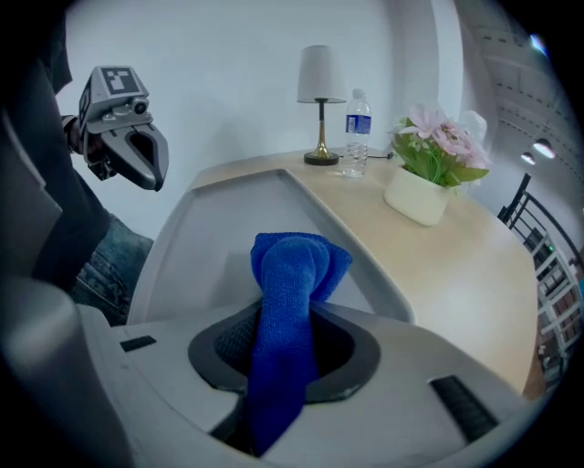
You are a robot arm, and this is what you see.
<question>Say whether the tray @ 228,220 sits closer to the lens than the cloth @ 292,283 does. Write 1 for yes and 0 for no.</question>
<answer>0</answer>
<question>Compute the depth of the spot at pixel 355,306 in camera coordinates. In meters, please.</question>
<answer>~0.109 m</answer>
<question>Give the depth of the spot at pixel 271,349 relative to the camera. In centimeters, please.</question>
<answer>~6.2 cm</answer>
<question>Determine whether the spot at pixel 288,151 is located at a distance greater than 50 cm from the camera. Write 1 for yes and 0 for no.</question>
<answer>1</answer>
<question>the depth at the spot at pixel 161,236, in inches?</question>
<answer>~6.9 in</answer>
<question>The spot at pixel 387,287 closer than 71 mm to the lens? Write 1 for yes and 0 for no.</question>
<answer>0</answer>
